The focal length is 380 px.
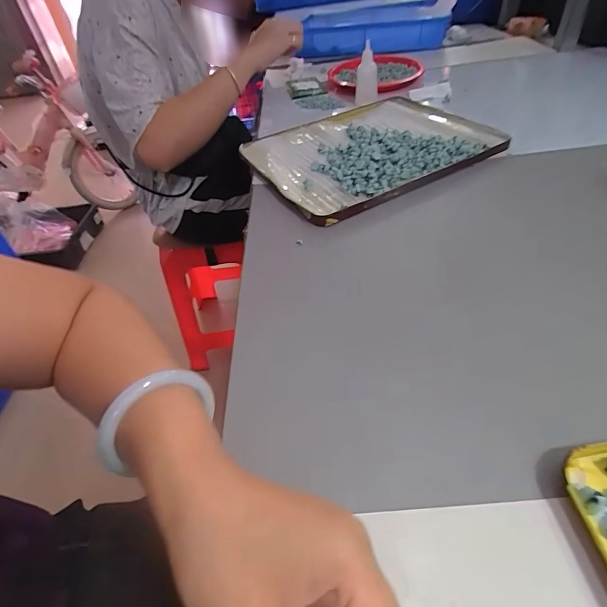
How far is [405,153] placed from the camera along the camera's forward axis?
1.593 feet

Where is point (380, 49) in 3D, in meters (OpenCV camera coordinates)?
(0.182, -0.601, 0.902)

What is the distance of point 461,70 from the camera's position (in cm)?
84.6

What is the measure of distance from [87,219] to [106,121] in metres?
1.509

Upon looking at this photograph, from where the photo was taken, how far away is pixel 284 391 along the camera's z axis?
56.7 centimetres

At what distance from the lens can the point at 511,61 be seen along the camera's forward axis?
2.722ft

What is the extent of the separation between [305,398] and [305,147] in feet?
1.200

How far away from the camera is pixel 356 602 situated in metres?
0.127

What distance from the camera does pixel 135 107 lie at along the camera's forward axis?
1.998ft

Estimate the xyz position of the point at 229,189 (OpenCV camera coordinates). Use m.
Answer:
(-0.166, -0.254, 0.851)

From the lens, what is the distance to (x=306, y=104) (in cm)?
70.1

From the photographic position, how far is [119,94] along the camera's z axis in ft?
2.071

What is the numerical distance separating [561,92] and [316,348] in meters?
0.798

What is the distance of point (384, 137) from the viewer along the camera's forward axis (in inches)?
19.62

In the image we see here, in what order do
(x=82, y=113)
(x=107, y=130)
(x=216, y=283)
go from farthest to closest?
(x=82, y=113) → (x=216, y=283) → (x=107, y=130)

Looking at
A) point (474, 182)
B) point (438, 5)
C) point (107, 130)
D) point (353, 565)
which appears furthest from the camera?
point (438, 5)

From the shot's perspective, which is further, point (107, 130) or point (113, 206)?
point (113, 206)

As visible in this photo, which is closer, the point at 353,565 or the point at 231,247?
the point at 353,565

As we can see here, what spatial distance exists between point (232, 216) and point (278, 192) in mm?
447

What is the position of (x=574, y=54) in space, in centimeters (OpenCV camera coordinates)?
(54.6, -50.1, 76.6)

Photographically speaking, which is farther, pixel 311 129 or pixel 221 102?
pixel 221 102

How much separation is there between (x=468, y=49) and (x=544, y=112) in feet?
0.751

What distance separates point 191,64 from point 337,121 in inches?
17.78
